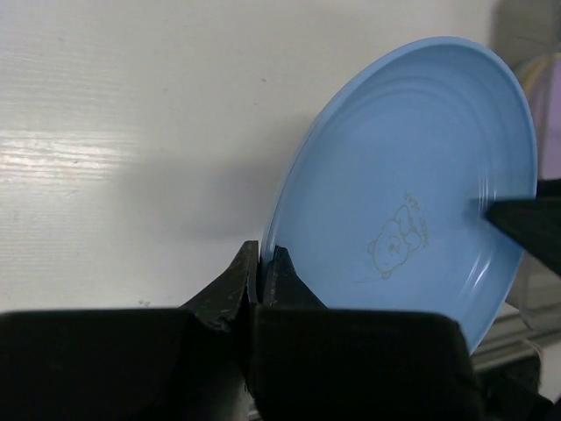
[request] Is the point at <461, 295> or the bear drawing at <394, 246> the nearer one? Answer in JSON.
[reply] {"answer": "bear drawing at <394, 246>"}
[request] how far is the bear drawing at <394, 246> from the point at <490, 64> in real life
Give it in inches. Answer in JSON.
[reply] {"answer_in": 4.0}
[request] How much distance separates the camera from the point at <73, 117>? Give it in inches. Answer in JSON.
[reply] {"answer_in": 10.2}
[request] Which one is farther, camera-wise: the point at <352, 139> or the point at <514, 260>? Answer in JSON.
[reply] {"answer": "point at <514, 260>"}
